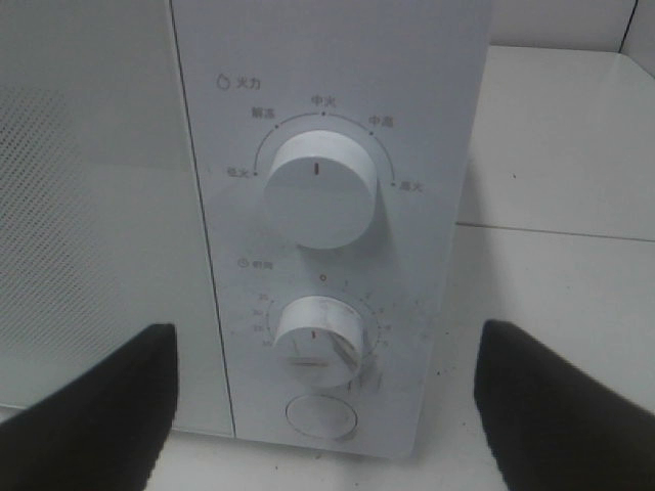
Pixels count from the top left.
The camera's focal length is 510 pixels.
**Question:** Give the sideways, vertical and forward/back distances from the fingertips to the round button at 320,415. Answer in centimetres.
**Answer:** Looks like 0.1 centimetres left, 10.6 centimetres down and 10.2 centimetres forward.

**Question:** Is the timer knob at 320,344 at a distance of less than 4.2 centimetres from the tips of the gripper fingers?
**Answer:** No.

